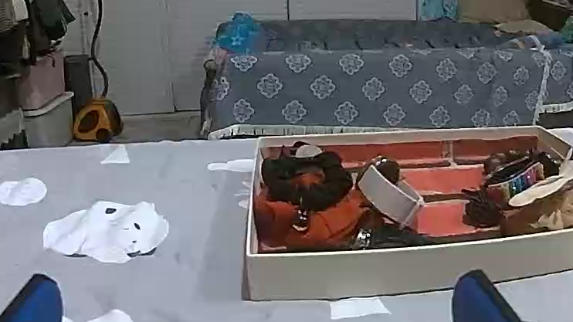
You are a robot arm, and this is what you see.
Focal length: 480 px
The physical length of the black scrunchie at (x=281, y=174) comes to roughly 0.064 meters.
